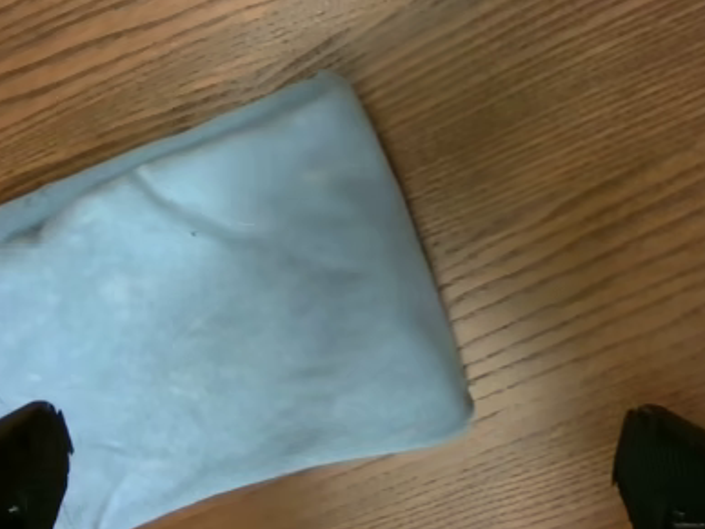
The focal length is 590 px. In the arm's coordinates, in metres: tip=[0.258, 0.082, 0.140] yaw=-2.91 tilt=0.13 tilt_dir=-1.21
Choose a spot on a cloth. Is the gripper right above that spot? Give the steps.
Cloth: pixel (191, 295)
Spot straight below the gripper: (349, 212)
Error right in the image ≈ -0.057 m
Error up in the image ≈ -0.030 m
Image right, in the arm's axes = (cos(yaw), sin(yaw)) = (cos(-2.91), sin(-2.91)) = (-0.973, -0.230)
Image up, in the arm's axes = (-sin(yaw), cos(yaw)) = (0.230, -0.973)
Move = error right × image right + error up × image up = -0.057 × (-0.973, -0.230) + (-0.030) × (0.230, -0.973) = (0.049, 0.042) m
Goal = tip + move = (0.258, 0.082) + (0.049, 0.042) = (0.307, 0.124) m
Length of the move = √(0.049² + 0.042²) = 0.065 m
Lined up (within 0.02 m)? 0.065 ≥ 0.02, so no
